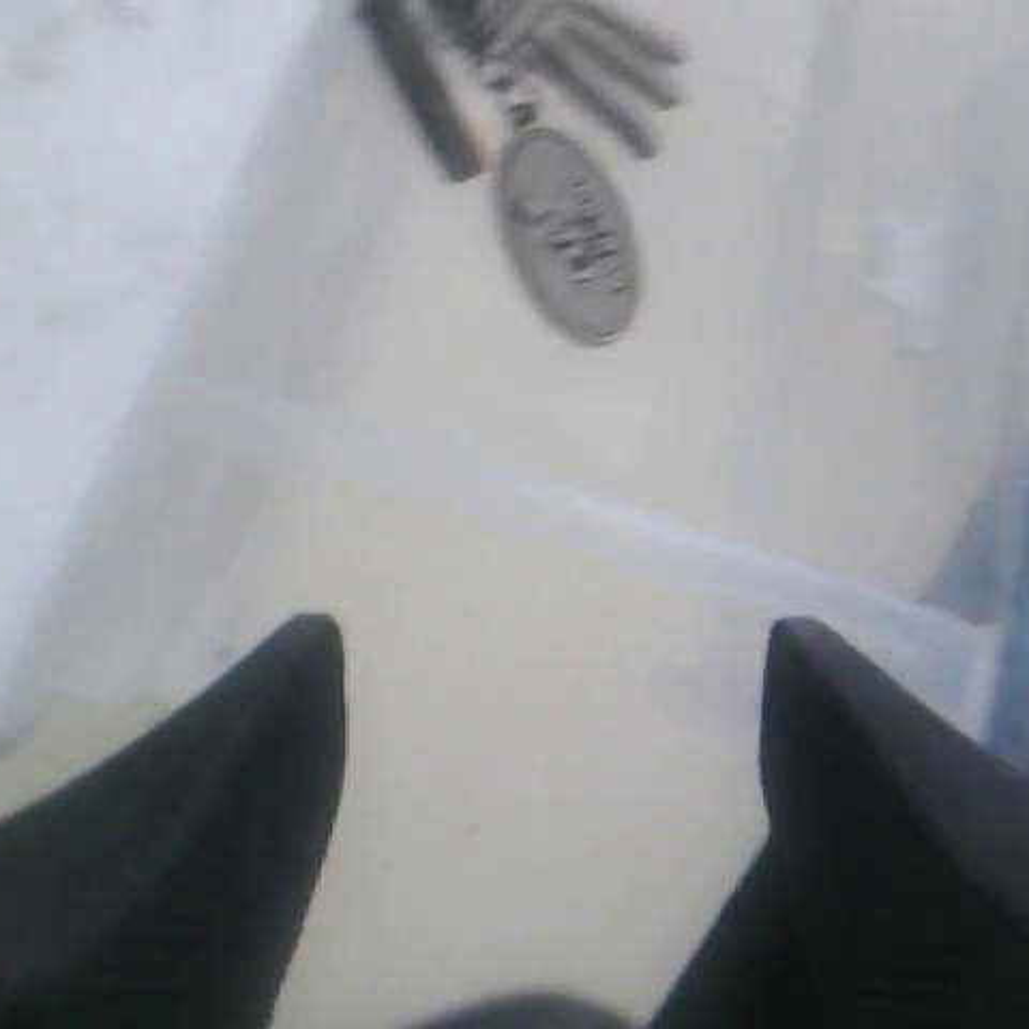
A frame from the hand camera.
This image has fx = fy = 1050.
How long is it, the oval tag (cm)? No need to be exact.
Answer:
8 cm
